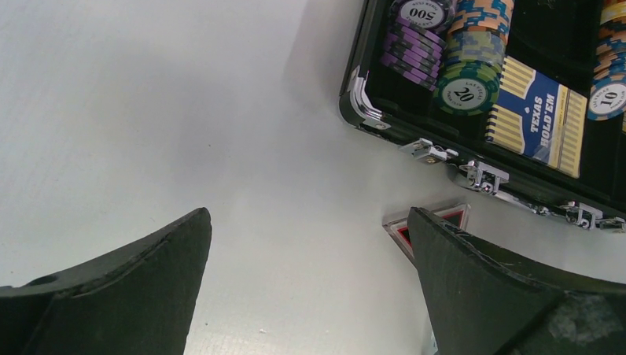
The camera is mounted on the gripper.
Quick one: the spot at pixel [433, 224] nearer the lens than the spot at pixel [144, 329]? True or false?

False.

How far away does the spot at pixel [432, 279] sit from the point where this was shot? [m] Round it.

0.12 metres.

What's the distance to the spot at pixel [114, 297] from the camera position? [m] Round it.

0.08 metres.

